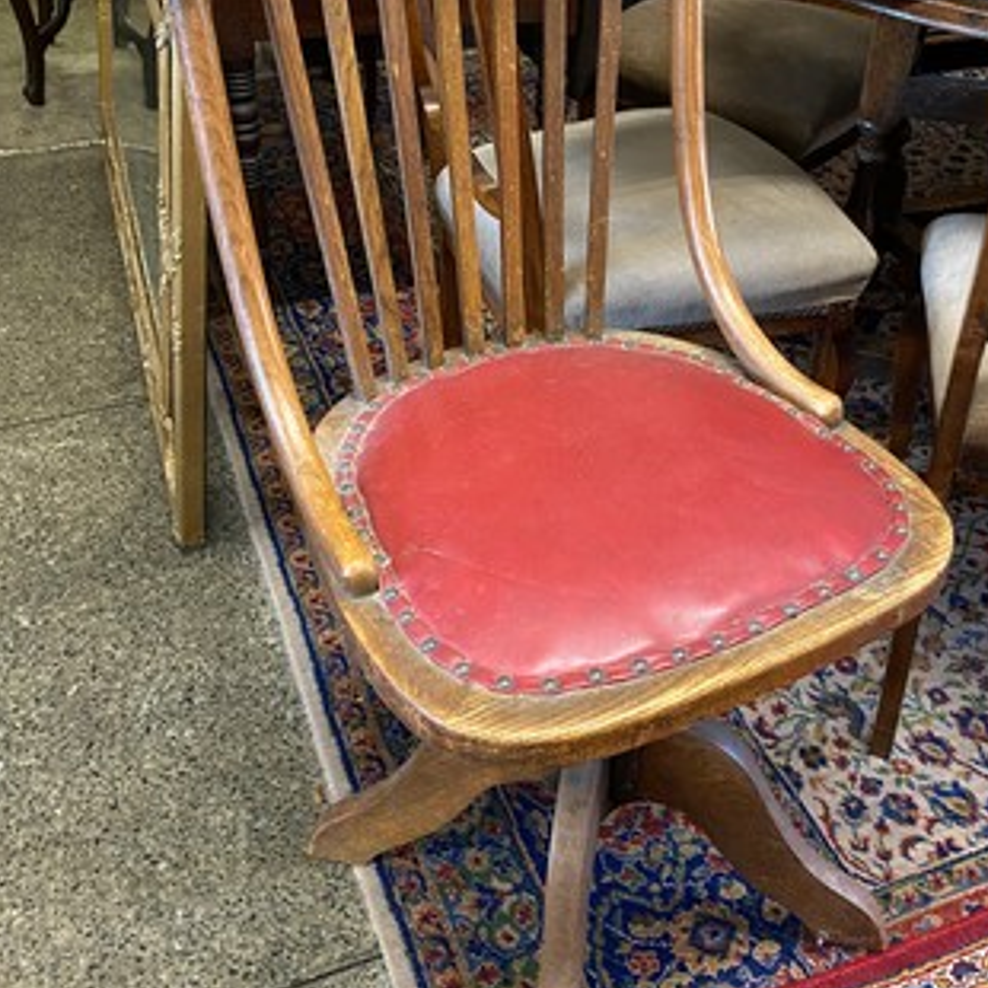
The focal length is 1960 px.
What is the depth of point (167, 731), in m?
1.659
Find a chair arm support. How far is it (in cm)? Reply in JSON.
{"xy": [702, 218], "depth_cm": 141.1}
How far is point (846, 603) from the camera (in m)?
1.226
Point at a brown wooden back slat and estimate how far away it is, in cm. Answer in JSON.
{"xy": [313, 164], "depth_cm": 130.9}
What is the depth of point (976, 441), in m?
1.518
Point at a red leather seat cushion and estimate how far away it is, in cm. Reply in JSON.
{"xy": [607, 514], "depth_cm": 124.5}
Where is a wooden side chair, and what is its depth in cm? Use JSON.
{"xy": [527, 428], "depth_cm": 132.0}
